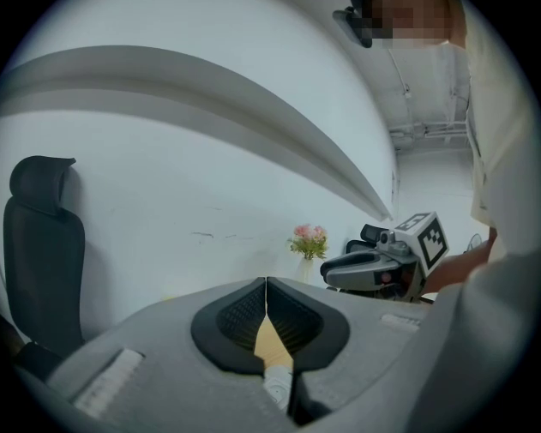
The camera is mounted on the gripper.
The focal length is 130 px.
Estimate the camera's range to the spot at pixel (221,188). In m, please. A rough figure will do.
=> 0.44 metres.
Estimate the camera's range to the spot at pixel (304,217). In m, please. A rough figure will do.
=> 0.70 metres.
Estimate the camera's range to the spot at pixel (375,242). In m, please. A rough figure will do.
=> 0.92 metres.
